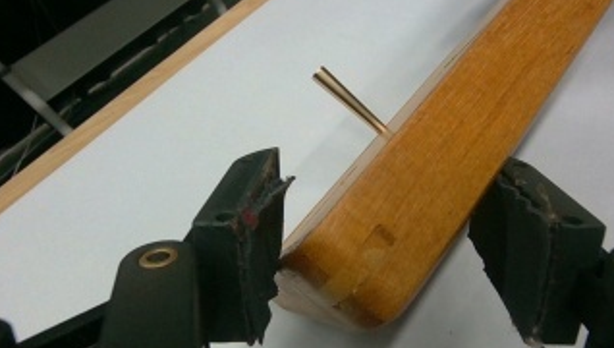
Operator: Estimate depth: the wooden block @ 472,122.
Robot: About 0.088m.
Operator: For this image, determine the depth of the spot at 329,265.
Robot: About 0.078m.
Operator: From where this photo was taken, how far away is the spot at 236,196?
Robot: About 0.083m.
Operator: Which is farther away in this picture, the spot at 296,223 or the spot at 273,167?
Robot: The spot at 296,223.
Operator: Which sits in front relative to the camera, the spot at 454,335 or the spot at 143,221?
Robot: The spot at 454,335.
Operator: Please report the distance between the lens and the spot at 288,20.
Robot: About 0.369m.
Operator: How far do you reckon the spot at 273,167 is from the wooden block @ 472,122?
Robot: About 0.046m.
